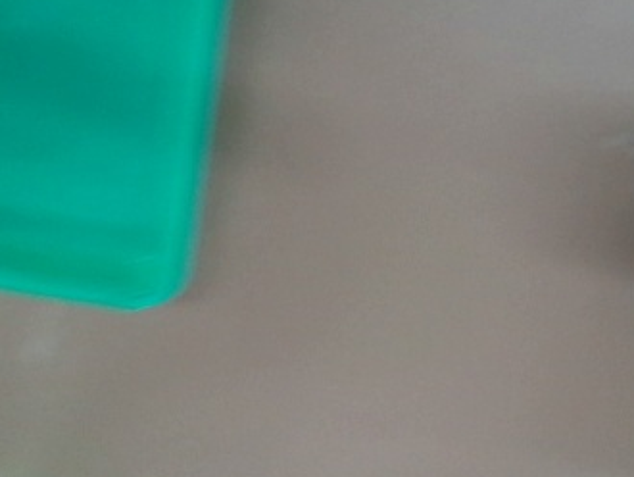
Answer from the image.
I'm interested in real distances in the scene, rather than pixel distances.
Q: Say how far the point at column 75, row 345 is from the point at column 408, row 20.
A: ~34.4 cm
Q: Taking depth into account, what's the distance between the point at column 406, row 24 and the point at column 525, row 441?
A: ~37.4 cm
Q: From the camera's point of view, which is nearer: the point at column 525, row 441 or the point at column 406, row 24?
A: the point at column 406, row 24
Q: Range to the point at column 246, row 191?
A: ~52.4 cm
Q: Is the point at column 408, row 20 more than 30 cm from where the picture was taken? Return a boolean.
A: true
